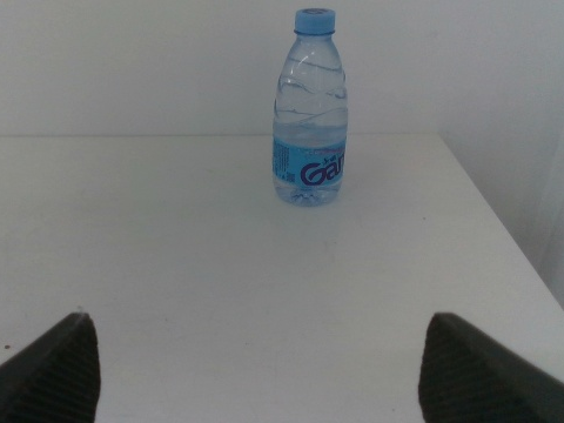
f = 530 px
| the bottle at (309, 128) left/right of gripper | right |
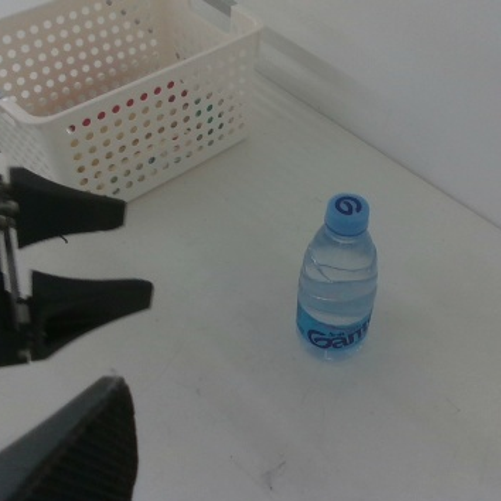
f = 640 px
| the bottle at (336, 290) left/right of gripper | right |
